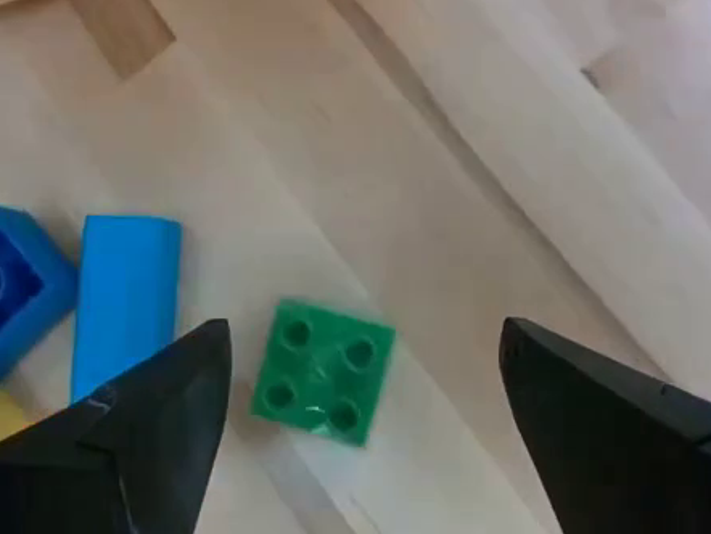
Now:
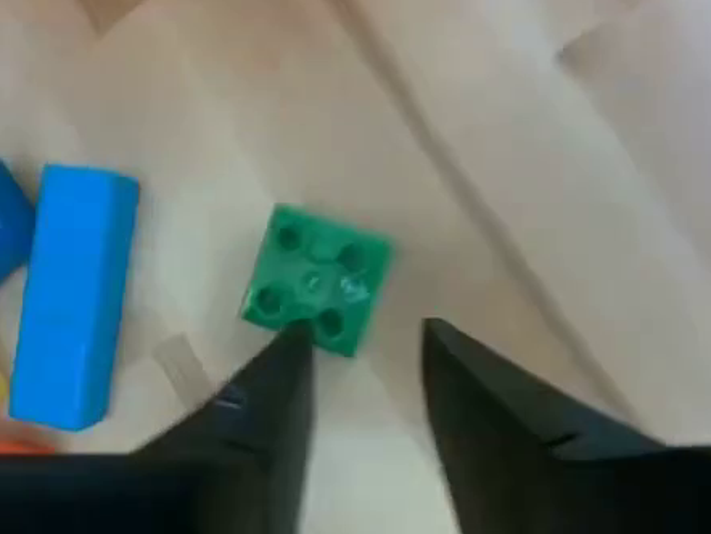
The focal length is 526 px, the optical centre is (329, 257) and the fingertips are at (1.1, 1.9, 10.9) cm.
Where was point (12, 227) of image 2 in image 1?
[57, 284]
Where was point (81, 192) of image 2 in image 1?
[126, 240]
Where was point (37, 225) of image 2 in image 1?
[82, 279]
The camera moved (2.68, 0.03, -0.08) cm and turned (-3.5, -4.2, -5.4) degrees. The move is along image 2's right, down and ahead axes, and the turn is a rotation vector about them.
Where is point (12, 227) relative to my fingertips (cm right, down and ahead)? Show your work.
In image 1: (57, 284)
Lens distortion: small
Corrected for the turn = (57, 284) rotated by (3.5, 4.2, 5.4) degrees = (104, 228)
Shift in x = 104 - 12 = 92 px
Pixels from centre = 104 - 329 = -225 px
Depth = (focal length · move right - pixels from centre · move ahead) / shift = (526 · 2.68 - (-225) · (-0.08)) / 92 = (1409.68 - 18) / 92 = 1391.68 / 92 = 15.1 cm
Right of the camera = (x - centre x) · depth / focal length = (12 - 329) · 15.1 / 526 = -9.1 cm
Down from the camera = (y - centre y) · depth / focal length = (227 - 257) · 15.1 / 526 = -0.9 cm
Offset = (right, down, depth) - fingertips = (-9.1, -0.9, 15.1) - (1.1, 1.9, 10.9) = (-10.2, -2.8, 4.2) cm
Between the fingers? no
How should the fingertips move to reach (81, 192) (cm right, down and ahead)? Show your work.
In image 1: (126, 240)
Lens distortion: small
Corrected for the turn = (126, 240) rotated by (3.5, 4.2, 5.4) degrees = (172, 192)
Shift in x = 172 - 81 = 91 px
Pixels from centre = 172 - 329 = -157 px
Depth = (focal length · move right - pixels from centre · move ahead) / shift = (526 · 2.68 - (-157) · (-0.08)) / 91 = (1409.68 - 12.56) / 91 = 1397.12 / 91 = 15.4 cm
Right of the camera = (x - centre x) · depth / focal length = (81 - 329) · 15.4 / 526 = -7.3 cm
Down from the camera = (y - centre y) · depth / focal length = (192 - 257) · 15.4 / 526 = -1.9 cm
Offset = (right, down, depth) - fingertips = (-7.3, -1.9, 15.4) - (1.1, 1.9, 10.9) = (-8.4, -3.8, 4.5) cm
Between the fingers? no
